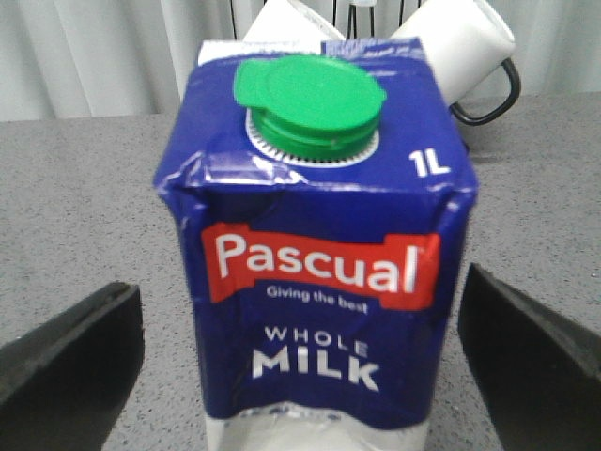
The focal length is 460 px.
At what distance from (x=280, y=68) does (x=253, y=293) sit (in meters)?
0.056

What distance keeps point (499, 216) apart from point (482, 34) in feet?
0.499

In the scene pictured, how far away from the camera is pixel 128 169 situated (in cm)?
49.4

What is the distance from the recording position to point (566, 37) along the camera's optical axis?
621 millimetres

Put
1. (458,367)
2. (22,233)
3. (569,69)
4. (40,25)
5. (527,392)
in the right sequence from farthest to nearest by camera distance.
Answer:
(569,69) → (40,25) → (22,233) → (458,367) → (527,392)

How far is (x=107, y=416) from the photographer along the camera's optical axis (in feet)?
0.280

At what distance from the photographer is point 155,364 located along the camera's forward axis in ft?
0.956

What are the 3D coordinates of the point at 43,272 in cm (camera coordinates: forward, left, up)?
(36.6, 20.3, -5.3)

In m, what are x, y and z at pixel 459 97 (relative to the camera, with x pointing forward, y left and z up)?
(0.428, -0.147, 0.099)

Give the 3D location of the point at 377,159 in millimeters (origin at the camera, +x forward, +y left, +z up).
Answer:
(106, -18, 10)

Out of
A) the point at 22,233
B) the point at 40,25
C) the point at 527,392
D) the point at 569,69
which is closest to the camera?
the point at 527,392

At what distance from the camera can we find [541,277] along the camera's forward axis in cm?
33.9

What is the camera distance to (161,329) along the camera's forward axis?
12.35 inches

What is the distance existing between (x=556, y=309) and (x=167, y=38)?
1.677 feet

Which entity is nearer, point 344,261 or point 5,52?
point 344,261

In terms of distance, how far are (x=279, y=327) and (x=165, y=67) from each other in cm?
56.0

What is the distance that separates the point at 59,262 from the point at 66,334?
1.117 feet

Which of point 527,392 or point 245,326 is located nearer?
point 527,392

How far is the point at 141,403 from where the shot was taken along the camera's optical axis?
0.883 feet

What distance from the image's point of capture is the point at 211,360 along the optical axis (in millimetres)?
124

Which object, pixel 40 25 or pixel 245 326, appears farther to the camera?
pixel 40 25

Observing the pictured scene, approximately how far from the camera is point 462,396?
0.265 m

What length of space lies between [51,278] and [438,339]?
0.333m
